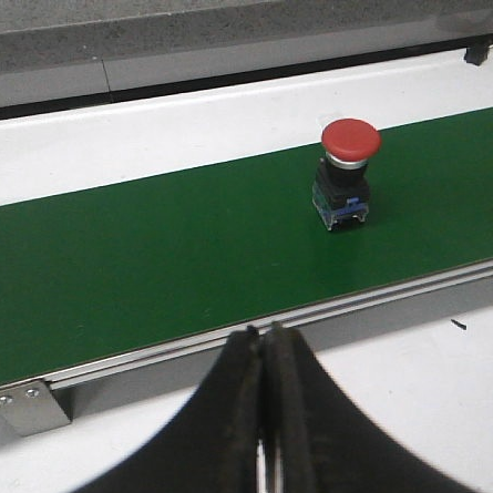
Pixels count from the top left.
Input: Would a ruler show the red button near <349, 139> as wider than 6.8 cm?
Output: Nope
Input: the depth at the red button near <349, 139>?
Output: 334 mm, roughly.
